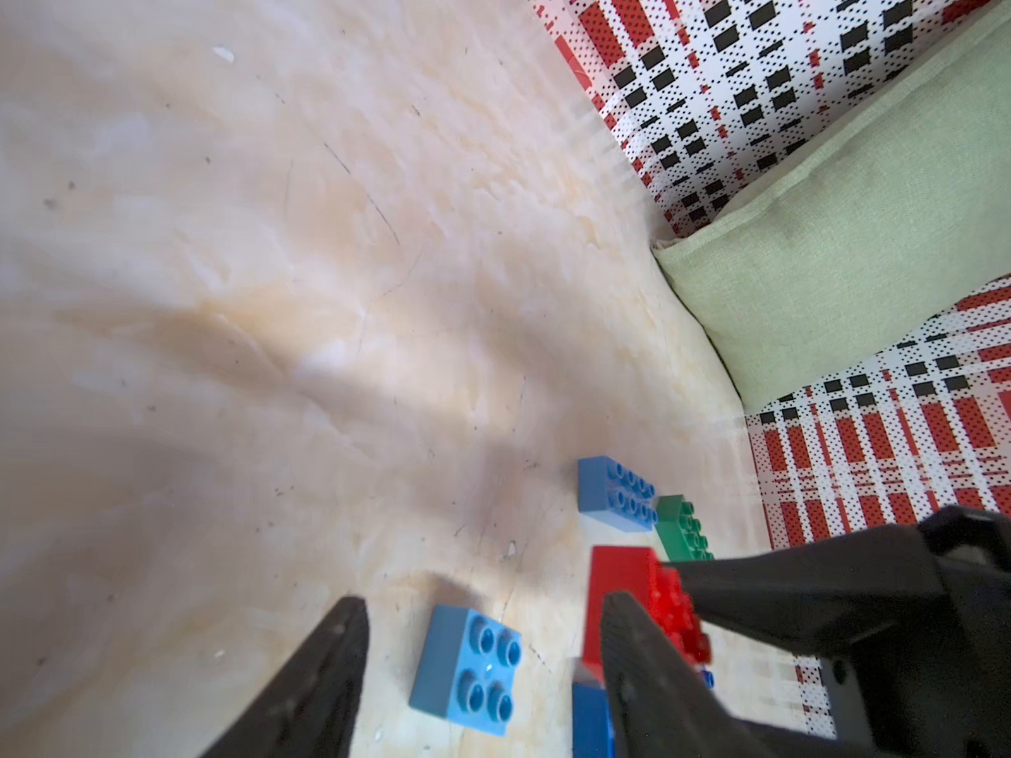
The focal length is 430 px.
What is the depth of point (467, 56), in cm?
28.9
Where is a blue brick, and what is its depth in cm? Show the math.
Location: (474, 651)
Edge pixels: (421, 655), (513, 680)
Apparent span = sqrt((513 - 421)^2 + (680 - 655)^2) = 95 px
Actual span ≈ 3.6 cm
Depth = focal length * actual span / apparent span = 430 * 3.6 / 95 = 16.3 cm
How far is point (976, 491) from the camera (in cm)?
57.4
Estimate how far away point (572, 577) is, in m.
0.24
